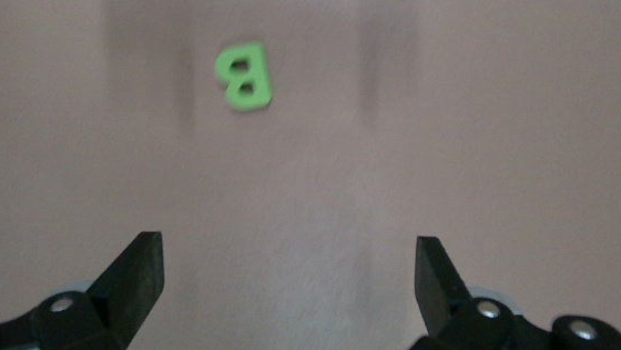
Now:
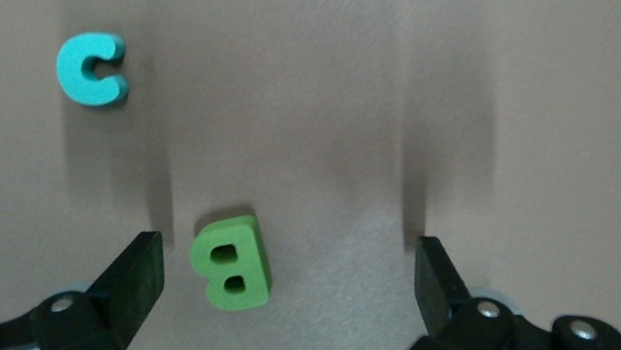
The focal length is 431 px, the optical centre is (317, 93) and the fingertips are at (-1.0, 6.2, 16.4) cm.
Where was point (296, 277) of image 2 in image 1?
[290, 90]
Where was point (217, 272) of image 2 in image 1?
[234, 80]
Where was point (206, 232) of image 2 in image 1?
[228, 49]
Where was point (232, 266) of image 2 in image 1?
[245, 75]
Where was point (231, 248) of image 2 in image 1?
[244, 64]
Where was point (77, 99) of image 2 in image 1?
out of view
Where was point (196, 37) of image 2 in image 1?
out of view
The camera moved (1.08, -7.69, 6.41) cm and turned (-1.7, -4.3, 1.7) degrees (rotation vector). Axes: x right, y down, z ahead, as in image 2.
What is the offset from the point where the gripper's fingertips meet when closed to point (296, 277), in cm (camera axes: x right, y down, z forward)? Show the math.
Match in image 1: (290, 90)
Lens distortion: small
Without the rotation = (290, 90) rotated by (1.7, 4.3, -1.7) degrees = (322, 78)
Disparity in y = 78 - 277 = -199 px
Pixels from centre = 78 - 93 = -15 px
Depth = (focal length * move down - pixels from centre * move ahead) / disparity = (431 * (-7.69) - (-15) * 6.41) / (-199) = (-3314.39 - (-96.15)) / (-199) = -3218.24 / (-199) = 16.2 cm
Right of the camera = (x - centre x) * depth / focal length = (296 - 317) * 16.2 / 431 = -0.8 cm
Down from the camera = (y - centre y) * depth / focal length = (277 - 93) * 16.2 / 431 = 6.9 cm
Offset = (right, down, depth) - fingertips = (-0.8, 6.9, 16.2) - (-1.0, 6.2, 16.4) = (0.2, 0.7, -0.2) cm
Between the fingers? yes
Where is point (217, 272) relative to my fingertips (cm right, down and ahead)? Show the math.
Match in image 1: (234, 80)
Lens distortion: small
Without the rotation = (234, 80) rotated by (1.7, 4.3, -1.7) degrees = (267, 69)
Disparity in y = 69 - 272 = -203 px
Pixels from centre = 69 - 93 = -24 px
Depth = (focal length * move down - pixels from centre * move ahead) / disparity = (431 * (-7.69) - (-24) * 6.41) / (-203) = (-3314.39 - (-153.84)) / (-203) = -3160.55 / (-203) = 15.6 cm
Right of the camera = (x - centre x) * depth / focal length = (217 - 317) * 15.6 / 431 = -3.6 cm
Down from the camera = (y - centre y) * depth / focal length = (272 - 93) * 15.6 / 431 = 6.5 cm
Offset = (right, down, depth) - fingertips = (-3.6, 6.5, 15.6) - (-1.0, 6.2, 16.4) = (-2.6, 0.3, -0.8) cm
Between the fingers? maybe
